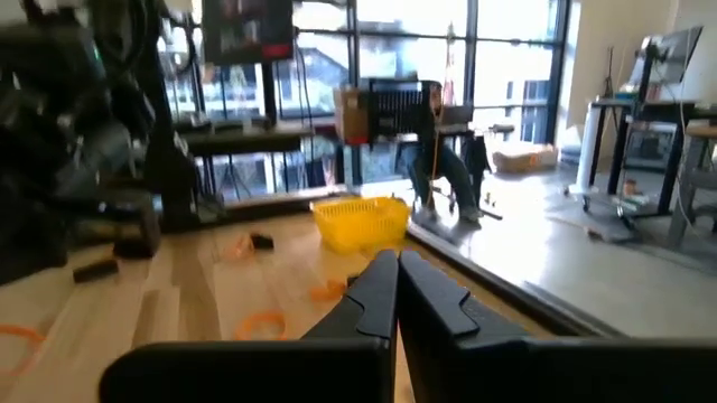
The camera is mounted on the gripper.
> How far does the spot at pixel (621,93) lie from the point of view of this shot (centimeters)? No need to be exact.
309 centimeters.
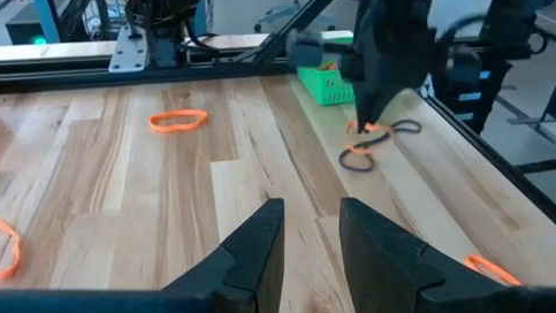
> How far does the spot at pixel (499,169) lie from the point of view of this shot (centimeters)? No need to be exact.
42 centimeters.
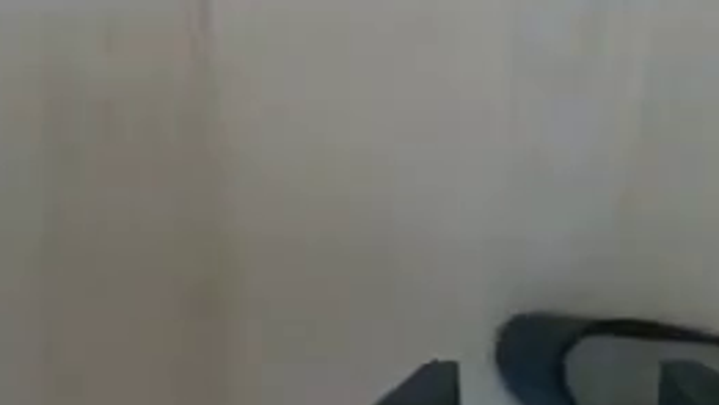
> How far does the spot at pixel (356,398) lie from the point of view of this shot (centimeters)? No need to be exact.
12 centimeters.
